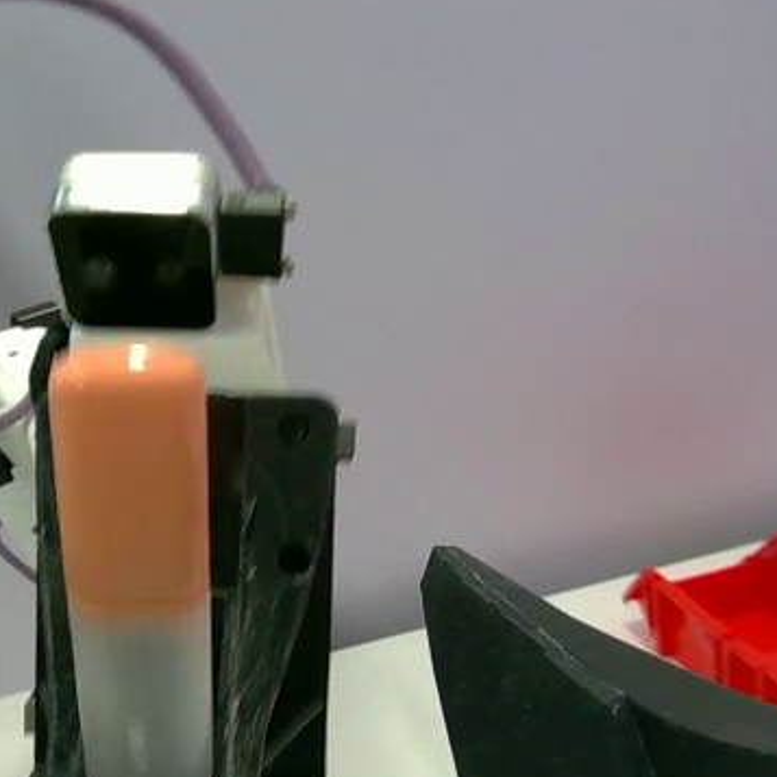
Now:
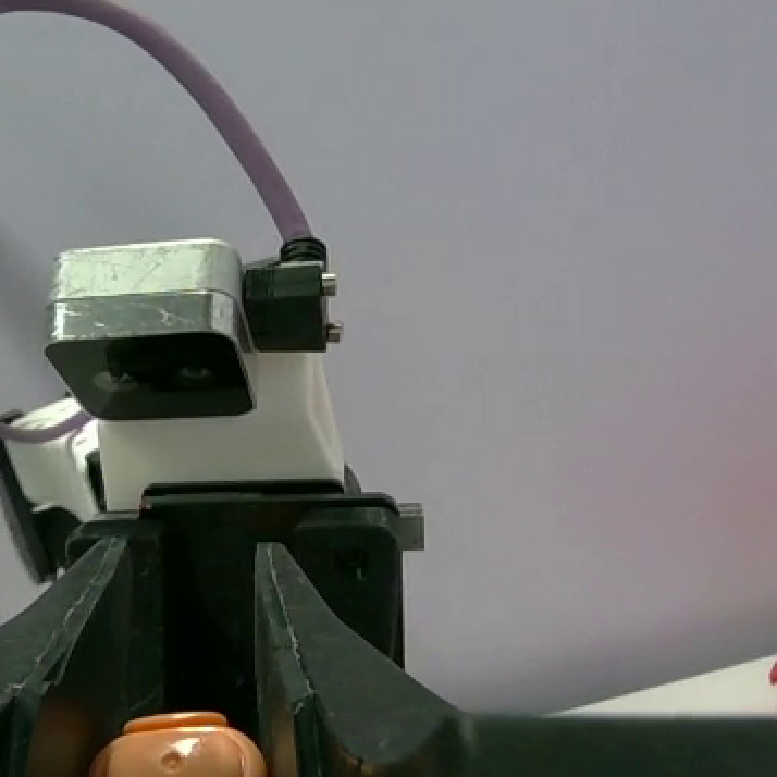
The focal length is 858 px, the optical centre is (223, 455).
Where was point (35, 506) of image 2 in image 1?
out of view
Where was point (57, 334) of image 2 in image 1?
moved
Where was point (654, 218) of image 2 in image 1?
[564, 168]
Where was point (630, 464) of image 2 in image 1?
[519, 400]
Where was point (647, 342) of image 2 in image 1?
[546, 287]
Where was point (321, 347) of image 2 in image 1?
moved
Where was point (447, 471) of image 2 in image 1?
[353, 398]
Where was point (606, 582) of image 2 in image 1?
[488, 508]
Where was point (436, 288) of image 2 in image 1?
[356, 219]
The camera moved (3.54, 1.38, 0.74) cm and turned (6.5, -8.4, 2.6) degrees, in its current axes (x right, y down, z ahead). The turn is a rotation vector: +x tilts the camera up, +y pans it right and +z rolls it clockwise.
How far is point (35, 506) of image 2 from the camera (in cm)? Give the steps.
Match in image 1: out of view, so can't triangulate
Depth by eye ≈ 53.9 cm
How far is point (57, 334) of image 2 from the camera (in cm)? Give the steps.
Match in image 1: it moved, so can't triangulate
Depth by eye ≈ 17.4 cm
